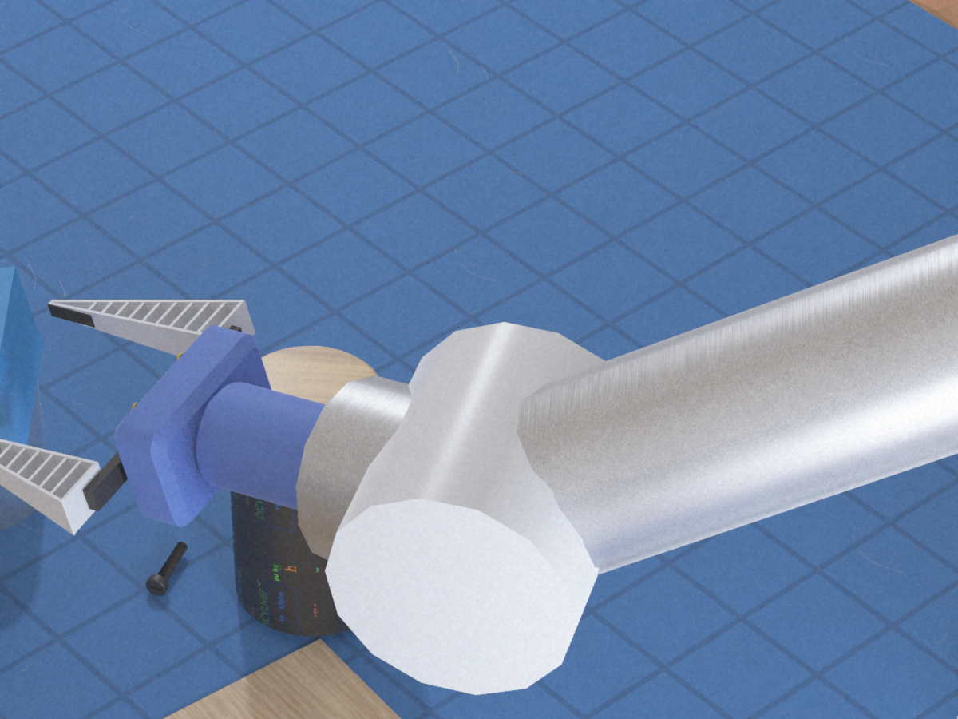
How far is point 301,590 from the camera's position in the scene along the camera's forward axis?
186.4cm

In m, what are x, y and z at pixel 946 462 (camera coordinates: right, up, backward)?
(0.249, -0.055, -1.997)

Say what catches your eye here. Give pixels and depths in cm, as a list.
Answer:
- bolt (160,579): 191.1 cm

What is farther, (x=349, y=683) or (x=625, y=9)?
(x=625, y=9)

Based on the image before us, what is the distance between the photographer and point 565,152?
2.205 metres

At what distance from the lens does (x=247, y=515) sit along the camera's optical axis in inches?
72.83

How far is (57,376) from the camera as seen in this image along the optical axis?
2049mm

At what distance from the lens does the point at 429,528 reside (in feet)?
4.880

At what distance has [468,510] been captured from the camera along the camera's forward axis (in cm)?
147.5

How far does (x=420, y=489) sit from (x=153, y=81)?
82.4cm

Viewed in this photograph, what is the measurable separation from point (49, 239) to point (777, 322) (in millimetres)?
761

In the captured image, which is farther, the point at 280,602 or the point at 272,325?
the point at 272,325

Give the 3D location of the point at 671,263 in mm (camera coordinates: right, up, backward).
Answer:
(109, 55, -2126)

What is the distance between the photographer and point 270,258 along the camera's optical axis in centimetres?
212.9

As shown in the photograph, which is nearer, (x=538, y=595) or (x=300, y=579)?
(x=538, y=595)

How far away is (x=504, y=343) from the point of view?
5.088ft

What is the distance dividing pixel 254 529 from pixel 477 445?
0.370 meters

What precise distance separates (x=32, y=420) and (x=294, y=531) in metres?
0.177
